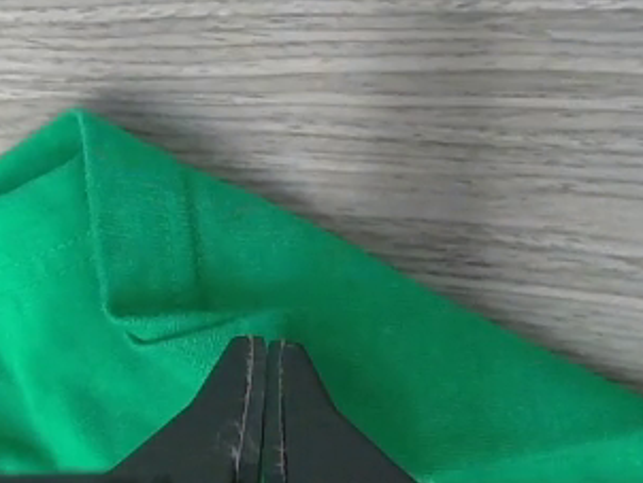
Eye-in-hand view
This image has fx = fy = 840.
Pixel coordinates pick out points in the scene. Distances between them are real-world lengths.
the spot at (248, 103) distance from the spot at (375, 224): 4 cm.
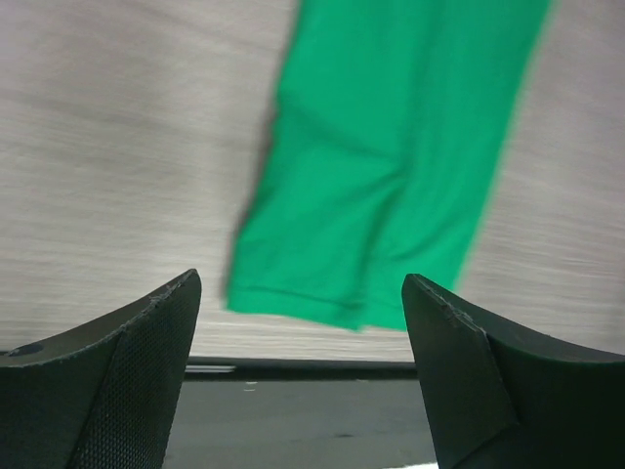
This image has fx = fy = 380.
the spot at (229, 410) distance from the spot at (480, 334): 28 cm.
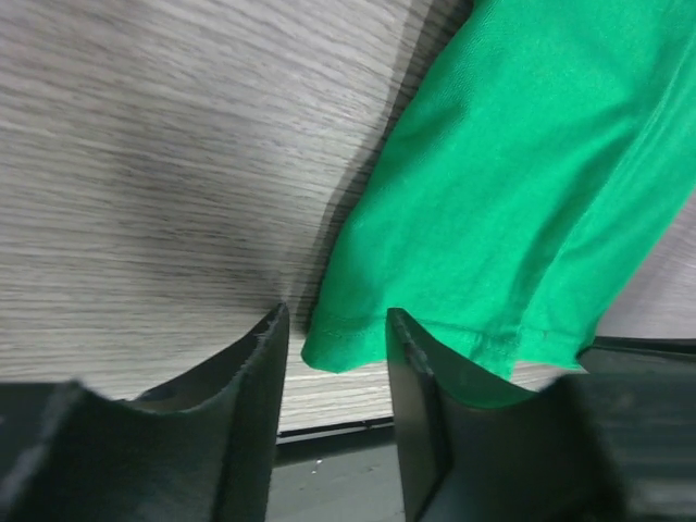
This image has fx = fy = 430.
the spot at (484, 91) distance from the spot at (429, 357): 9 cm.
